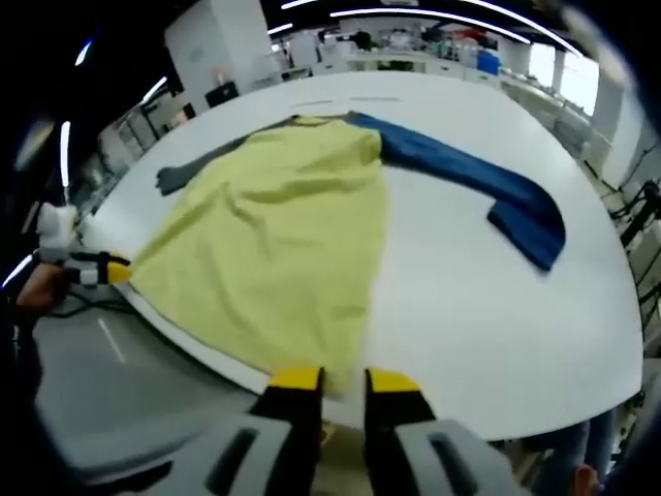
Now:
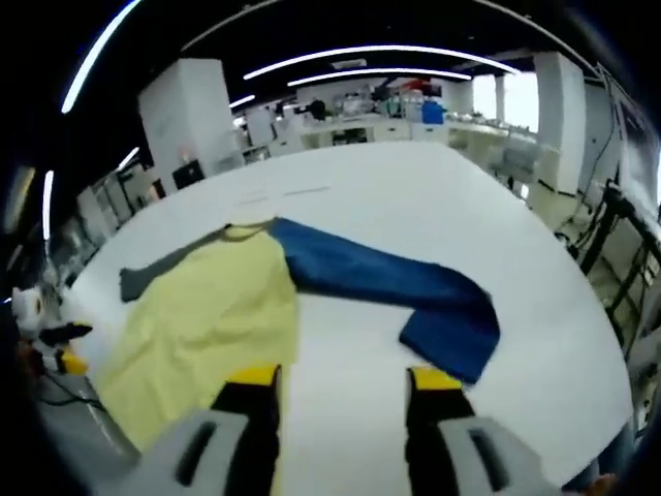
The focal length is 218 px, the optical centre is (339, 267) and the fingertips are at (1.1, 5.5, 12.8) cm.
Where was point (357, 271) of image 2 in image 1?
[444, 159]
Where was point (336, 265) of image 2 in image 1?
[423, 150]
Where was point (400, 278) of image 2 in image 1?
[484, 173]
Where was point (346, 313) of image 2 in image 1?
[437, 188]
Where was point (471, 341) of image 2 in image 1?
[544, 239]
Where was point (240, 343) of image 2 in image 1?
[326, 193]
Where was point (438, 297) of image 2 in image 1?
[518, 196]
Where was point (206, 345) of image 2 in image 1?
[280, 199]
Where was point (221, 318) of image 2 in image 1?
[301, 174]
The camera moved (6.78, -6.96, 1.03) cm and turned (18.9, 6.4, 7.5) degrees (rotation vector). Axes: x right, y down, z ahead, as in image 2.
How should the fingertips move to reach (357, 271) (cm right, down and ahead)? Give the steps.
Match in image 1: (444, 159)
Lens distortion: too large to triangulate
Estimated depth ≈ 25.0 cm
Right of the camera = (x − centre x) × depth / focal length = (357 − 339) × 25.0 / 218 = 2.1 cm
Down from the camera = (y − centre y) × depth / focal length = (271 − 267) × 25.0 / 218 = 0.5 cm
Offset = (right, down, depth) − fingertips = (2.1, 0.5, 25.0) − (1.1, 5.5, 12.8) = (1.0, -5.0, 12.2) cm
Between the fingers? no
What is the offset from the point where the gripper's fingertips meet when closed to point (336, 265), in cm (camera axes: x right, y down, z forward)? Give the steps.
Match in image 1: (423, 150)
Lens distortion: too large to triangulate
Estimated depth ≈ 26.4 cm
Right of the camera = (x − centre x) × depth / focal length = (336 − 339) × 26.4 / 218 = -0.4 cm
Down from the camera = (y − centre y) × depth / focal length = (265 − 267) × 26.4 / 218 = -0.2 cm
Offset = (right, down, depth) − fingertips = (-0.4, -0.2, 26.4) − (1.1, 5.5, 12.8) = (-1.5, -5.7, 13.6) cm
Between the fingers? no
